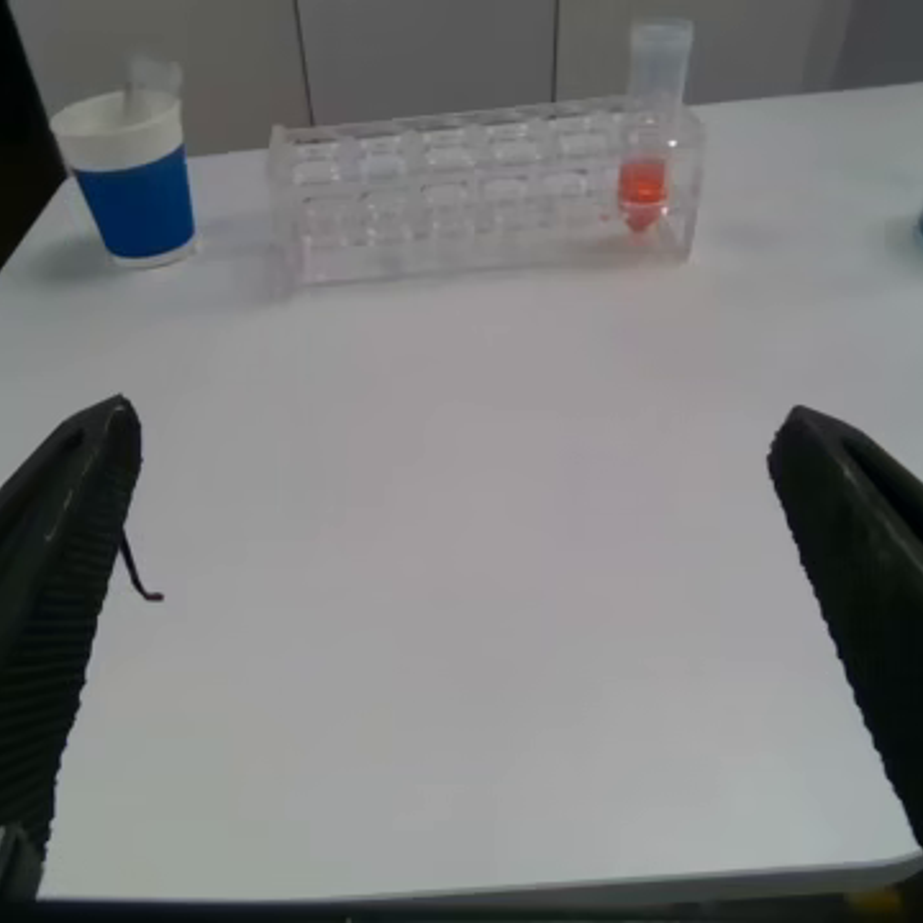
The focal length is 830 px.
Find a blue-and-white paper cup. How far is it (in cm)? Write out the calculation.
Pixel: (116, 132)
Edge pixels: (112, 94), (134, 265)
Size in the image = sqrt((134 - 112)^2 + (265 - 94)^2) = 172 px
True size: about 10.7 cm
Depth = focal length * true size / size in the image = 830 * 10.7 / 172 = 51.6 cm
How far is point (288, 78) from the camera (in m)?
1.306
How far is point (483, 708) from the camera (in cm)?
27.8
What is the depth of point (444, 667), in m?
0.292
